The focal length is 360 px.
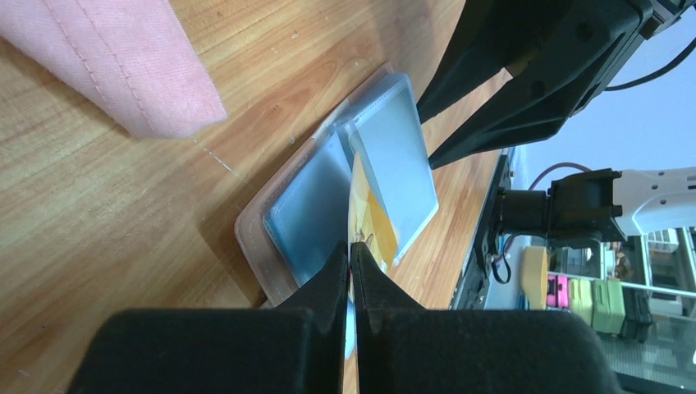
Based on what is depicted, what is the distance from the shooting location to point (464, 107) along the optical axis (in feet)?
1.201

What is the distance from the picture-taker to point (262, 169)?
0.460 ft

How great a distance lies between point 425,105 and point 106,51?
0.175m

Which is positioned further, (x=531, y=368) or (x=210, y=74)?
(x=210, y=74)

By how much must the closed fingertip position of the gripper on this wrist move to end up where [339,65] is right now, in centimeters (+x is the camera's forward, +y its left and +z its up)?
(3.1, 0.7, 8.7)

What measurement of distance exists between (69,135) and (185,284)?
0.054 metres

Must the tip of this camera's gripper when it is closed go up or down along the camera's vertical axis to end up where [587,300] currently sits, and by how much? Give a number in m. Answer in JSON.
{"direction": "down", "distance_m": 1.031}

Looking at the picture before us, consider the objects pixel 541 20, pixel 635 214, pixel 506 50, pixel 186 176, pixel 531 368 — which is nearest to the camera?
pixel 531 368

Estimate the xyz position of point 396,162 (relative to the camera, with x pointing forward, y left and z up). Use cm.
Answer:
(19.7, -2.3, 2.1)

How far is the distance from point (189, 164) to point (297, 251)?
5.1 cm

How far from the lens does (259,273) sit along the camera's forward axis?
12.8 centimetres

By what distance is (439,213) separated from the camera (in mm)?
318

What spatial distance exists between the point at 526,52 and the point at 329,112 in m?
0.126

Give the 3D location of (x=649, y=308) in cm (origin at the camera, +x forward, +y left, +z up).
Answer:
(354.5, -299.1, -108.9)

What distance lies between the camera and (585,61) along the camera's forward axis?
0.147m

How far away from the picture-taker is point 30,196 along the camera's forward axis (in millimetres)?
81

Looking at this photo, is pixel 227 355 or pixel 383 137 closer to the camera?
pixel 227 355

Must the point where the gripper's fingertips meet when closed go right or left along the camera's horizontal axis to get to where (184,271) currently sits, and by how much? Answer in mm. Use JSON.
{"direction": "left", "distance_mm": 54}

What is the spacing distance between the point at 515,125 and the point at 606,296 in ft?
14.408

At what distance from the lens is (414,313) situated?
3.4 cm

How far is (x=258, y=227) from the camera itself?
12.4cm

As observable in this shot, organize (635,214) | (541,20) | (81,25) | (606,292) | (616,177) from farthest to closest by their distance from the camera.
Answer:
(606,292), (616,177), (635,214), (541,20), (81,25)

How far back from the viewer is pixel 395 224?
202mm

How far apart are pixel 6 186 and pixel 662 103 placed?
0.809 m

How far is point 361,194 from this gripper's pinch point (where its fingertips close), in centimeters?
2.2

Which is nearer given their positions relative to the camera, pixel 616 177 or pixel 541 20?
pixel 541 20

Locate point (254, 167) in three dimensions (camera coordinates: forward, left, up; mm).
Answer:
(137, 38, 13)
